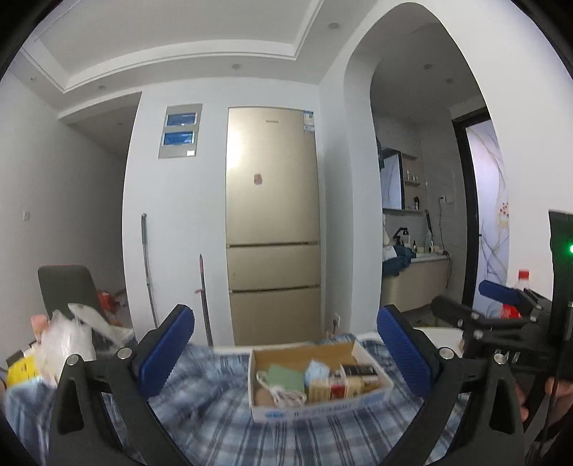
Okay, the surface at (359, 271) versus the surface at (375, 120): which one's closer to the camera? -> The surface at (359, 271).
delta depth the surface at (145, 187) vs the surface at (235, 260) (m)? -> Approx. 0.32m.
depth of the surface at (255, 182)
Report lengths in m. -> Approx. 1.16m.
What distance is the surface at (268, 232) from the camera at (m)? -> Approx. 1.19m.
